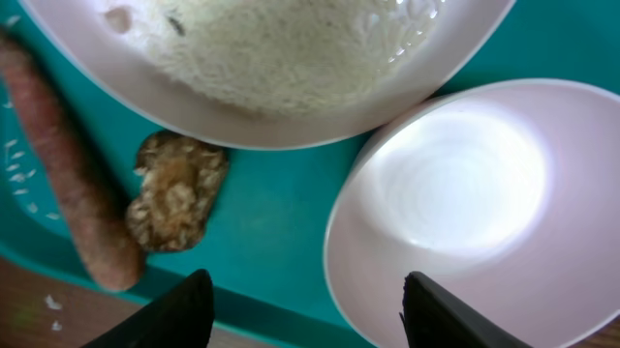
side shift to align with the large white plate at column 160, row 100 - left: 6.0 cm
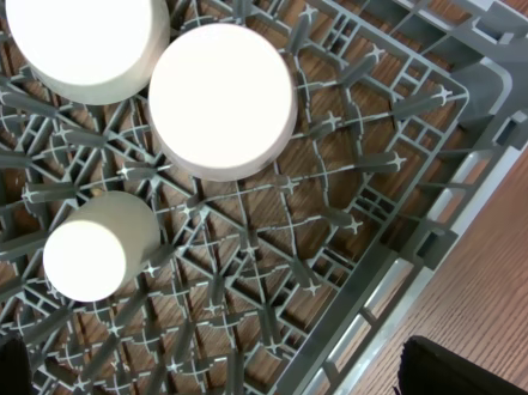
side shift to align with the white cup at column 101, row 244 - left: 7.5 cm
